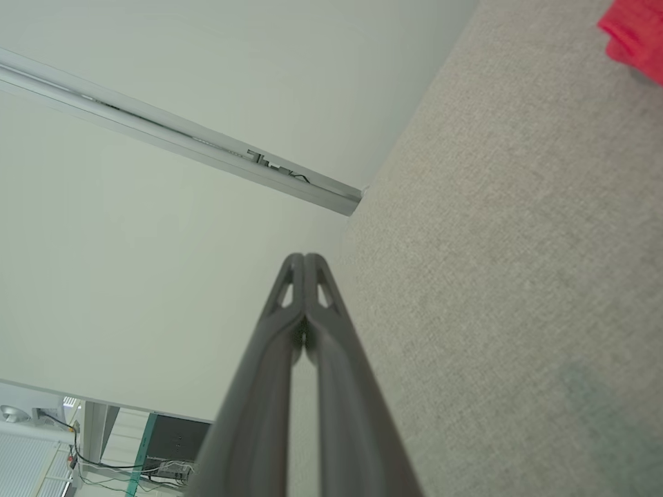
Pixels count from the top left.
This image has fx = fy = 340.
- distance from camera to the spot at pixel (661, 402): 11.5 cm.
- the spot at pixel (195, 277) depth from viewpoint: 82.4 cm.
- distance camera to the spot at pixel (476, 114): 24.9 cm.
